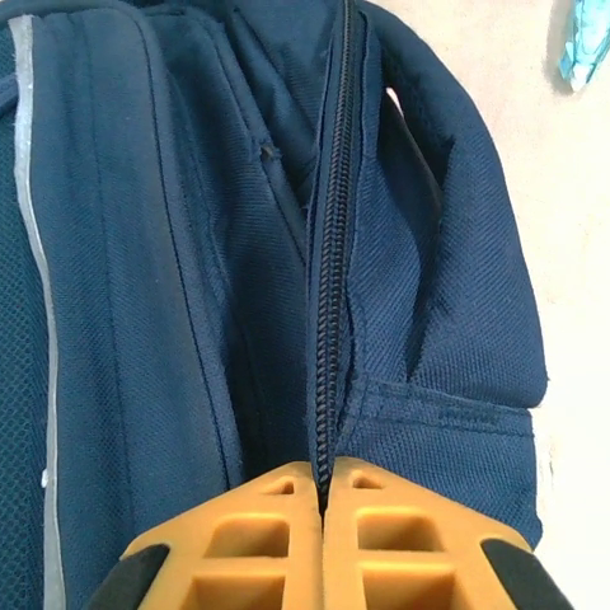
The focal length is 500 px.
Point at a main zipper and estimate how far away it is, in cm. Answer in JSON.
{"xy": [339, 184], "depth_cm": 10.3}
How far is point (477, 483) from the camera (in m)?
0.108
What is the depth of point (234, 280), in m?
0.152
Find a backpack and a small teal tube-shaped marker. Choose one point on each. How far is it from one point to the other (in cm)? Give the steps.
Backpack: pixel (212, 263), depth ~ 15.5 cm
Small teal tube-shaped marker: pixel (596, 19), depth ~ 25.5 cm
Difference in the image plane ~ 22.2 cm
Depth difference = 25.5 - 15.5 = 10.0 cm
Straight-line distance = sqrt(difference in the image plane**2 + depth difference**2) = sqrt(22.2**2 + 10.0**2) = 24.3 cm
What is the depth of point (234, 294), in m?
0.152
